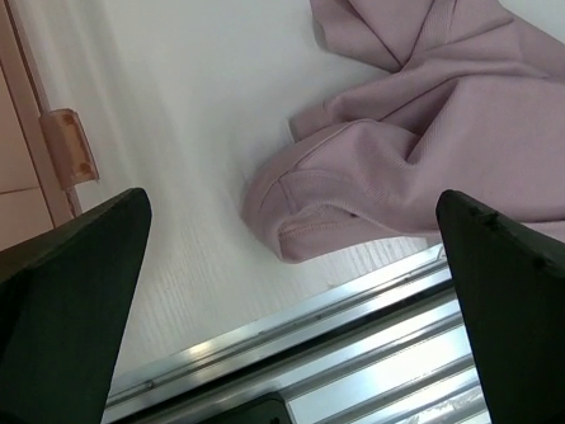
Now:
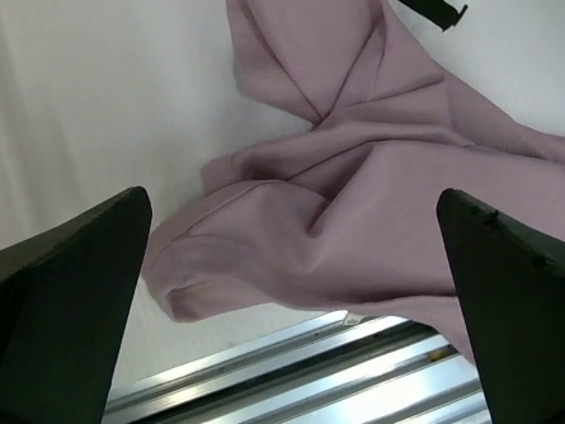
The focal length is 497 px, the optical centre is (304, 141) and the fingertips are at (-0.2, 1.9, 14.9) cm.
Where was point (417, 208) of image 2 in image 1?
[500, 138]
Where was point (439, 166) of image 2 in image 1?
[520, 97]
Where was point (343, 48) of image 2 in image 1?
out of view
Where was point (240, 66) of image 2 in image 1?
[321, 22]
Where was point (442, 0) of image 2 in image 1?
out of view
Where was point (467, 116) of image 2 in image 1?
[539, 52]
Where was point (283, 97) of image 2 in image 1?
[365, 46]
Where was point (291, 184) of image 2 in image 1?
[382, 123]
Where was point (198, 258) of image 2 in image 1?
[309, 187]
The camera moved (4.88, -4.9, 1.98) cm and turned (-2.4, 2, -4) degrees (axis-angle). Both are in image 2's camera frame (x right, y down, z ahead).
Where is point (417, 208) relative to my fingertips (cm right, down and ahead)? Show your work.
In image 1: (500, 138)
Lens distortion: small
Corrected for the turn = (500, 138) rotated by (2.4, -2, 4) degrees = (481, 130)
Parallax in y = 130 − 208 = -78 px
Pixels from centre = 130 − 141 = -11 px
Depth = (focal length × move down − pixels from centre × move ahead) ÷ parallax = (497 × (-4.9) − (-11) × 1.98) ÷ (-78) = (-2435.3 − (-21.78)) ÷ (-78) = -2413.52 ÷ (-78) = 30.9 cm
Right of the camera = (x − centre x) × depth ÷ focal length = (417 − 304) × 30.9 ÷ 497 = 7.0 cm
Down from the camera = (y − centre y) × depth ÷ focal length = (208 − 141) × 30.9 ÷ 497 = 4.2 cm
From the fingertips = (right, down, depth) − fingertips = (7.0, 4.2, 30.9) − (-0.2, 1.9, 14.9) = (7.2, 2.3, 16.0) cm
Between the fingers? no
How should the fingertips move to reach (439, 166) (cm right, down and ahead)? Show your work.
In image 1: (520, 97)
Lens distortion: small
Corrected for the turn = (520, 97) rotated by (2.4, -2, 4) degrees = (504, 91)
Parallax in y = 91 − 166 = -75 px
Pixels from centre = 91 − 141 = -50 px
Depth = (focal length × move down − pixels from centre × move ahead) ÷ parallax = (497 × (-4.9) − (-50) × 1.98) ÷ (-75) = (-2435.3 − (-99)) ÷ (-75) = -2336.3 ÷ (-75) = 31.2 cm
Right of the camera = (x − centre x) × depth ÷ focal length = (439 − 304) × 31.2 ÷ 497 = 8.5 cm
Down from the camera = (y − centre y) × depth ÷ focal length = (166 − 141) × 31.2 ÷ 497 = 1.6 cm
From the fingertips = (right, down, depth) − fingertips = (8.5, 1.6, 31.2) − (-0.2, 1.9, 14.9) = (8.7, -0.3, 16.3) cm
Between the fingers? no
